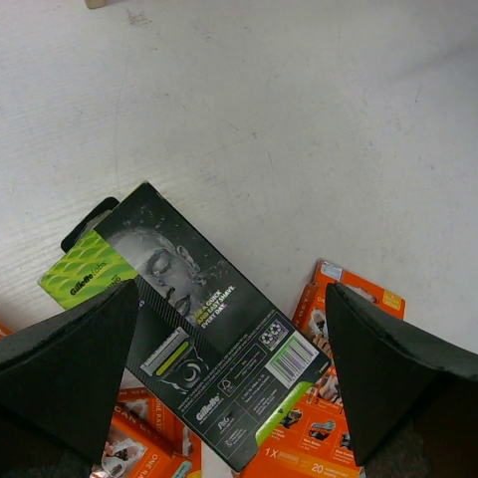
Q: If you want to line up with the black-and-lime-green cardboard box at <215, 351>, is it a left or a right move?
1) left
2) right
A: 1
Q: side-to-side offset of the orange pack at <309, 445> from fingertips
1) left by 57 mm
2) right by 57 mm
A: 2
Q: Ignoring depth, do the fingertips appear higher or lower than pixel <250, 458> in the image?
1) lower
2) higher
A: 2
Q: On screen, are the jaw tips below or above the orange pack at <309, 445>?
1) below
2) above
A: 2
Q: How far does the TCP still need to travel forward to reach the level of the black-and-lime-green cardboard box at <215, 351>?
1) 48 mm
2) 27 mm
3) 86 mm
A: 2
